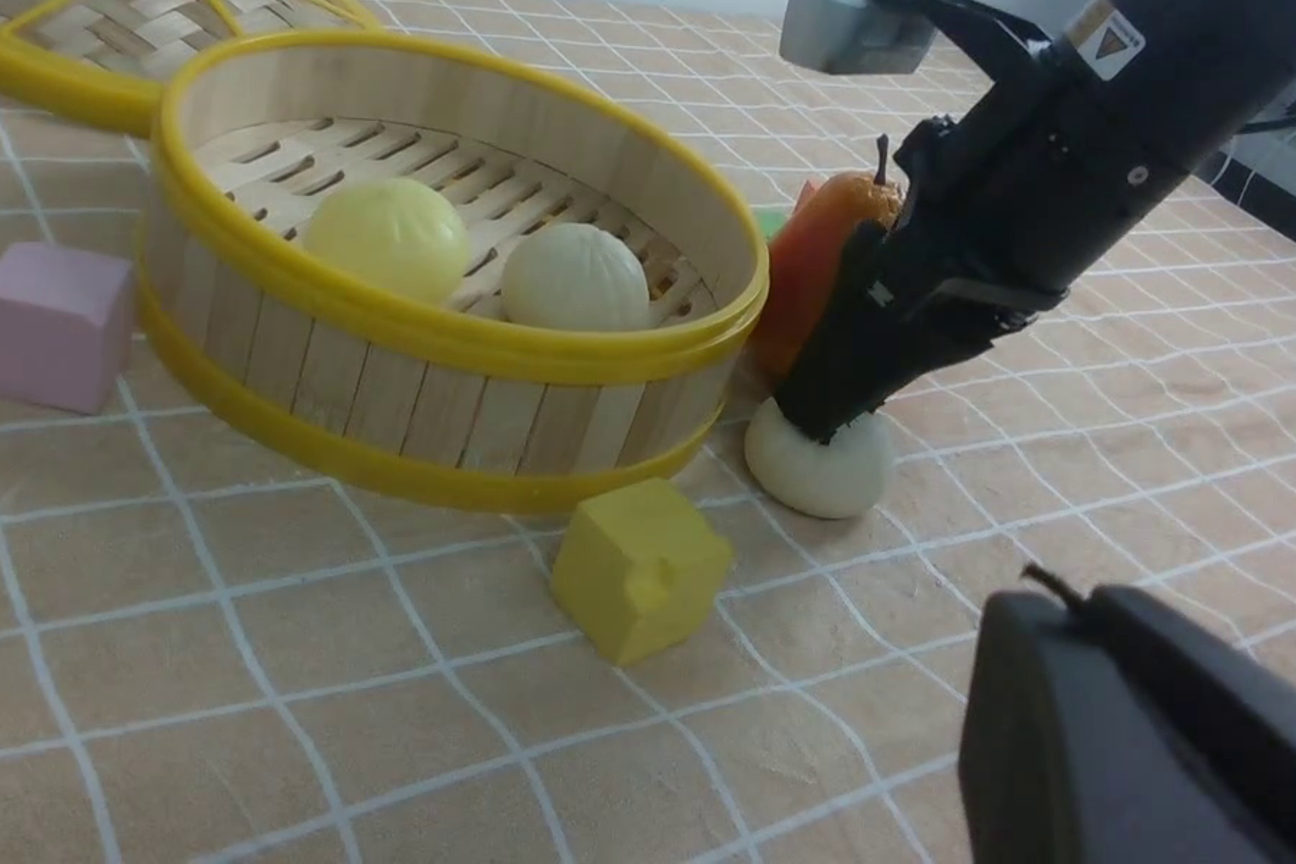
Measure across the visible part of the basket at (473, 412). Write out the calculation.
Real size ≈ 19.2 cm
Edge pixels: (151, 199), (736, 351)
Size in the image = sqrt((736 - 151)^2 + (351 - 199)^2) = 604 px
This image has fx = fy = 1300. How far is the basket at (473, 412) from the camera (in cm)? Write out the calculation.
Depth = focal length * real size / size in the image = 1300 * 19.2 / 604 = 41.3 cm
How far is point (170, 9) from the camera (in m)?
0.58
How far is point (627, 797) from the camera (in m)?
0.33
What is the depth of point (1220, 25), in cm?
34.3
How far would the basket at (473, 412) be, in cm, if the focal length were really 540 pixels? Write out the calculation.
Depth = focal length * real size / size in the image = 540 * 19.2 / 604 = 17.2 cm
